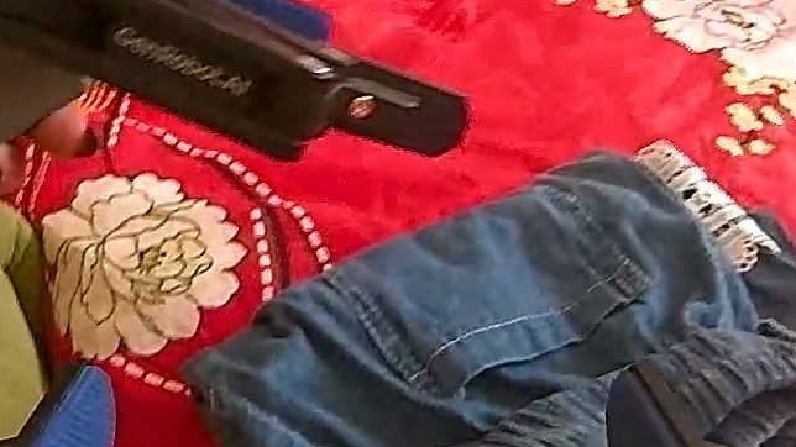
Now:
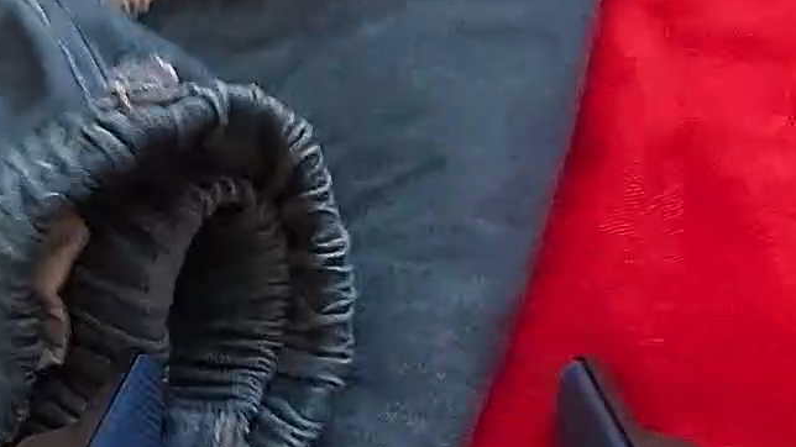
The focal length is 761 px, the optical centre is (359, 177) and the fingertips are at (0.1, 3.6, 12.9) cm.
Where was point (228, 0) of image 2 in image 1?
[772, 304]
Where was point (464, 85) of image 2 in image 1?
out of view
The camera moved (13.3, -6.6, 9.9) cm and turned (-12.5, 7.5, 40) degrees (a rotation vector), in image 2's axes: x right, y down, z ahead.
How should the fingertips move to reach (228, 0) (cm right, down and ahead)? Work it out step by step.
Match in image 1: (772, 304)
Lens distortion: too large to triangulate
Estimated depth ≈ 17.3 cm
Right of the camera = (x - centre x) · depth / focal length = (228 - 359) · 17.3 / 761 = -3.0 cm
Down from the camera = (y - centre y) · depth / focal length = (0 - 177) · 17.3 / 761 = -4.0 cm
From the fingertips = (right, down, depth) - fingertips = (-3.0, -4.0, 17.3) - (0.1, 3.6, 12.9) = (-3.1, -7.6, 4.4) cm
Would closing now pinch that exact spot? no
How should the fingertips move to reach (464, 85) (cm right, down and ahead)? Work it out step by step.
Match in image 1: out of view, so can't triangulate
Estimated depth ≈ 14.9 cm
Right of the camera = (x - centre x) · depth / focal length = (464 - 359) · 14.9 / 761 = 2.1 cm
Down from the camera = (y - centre y) · depth / focal length = (85 - 177) · 14.9 / 761 = -1.8 cm
From the fingertips = (right, down, depth) - fingertips = (2.1, -1.8, 14.9) - (0.1, 3.6, 12.9) = (2.0, -5.4, 2.0) cm
Would closing now pinch that exact spot? no
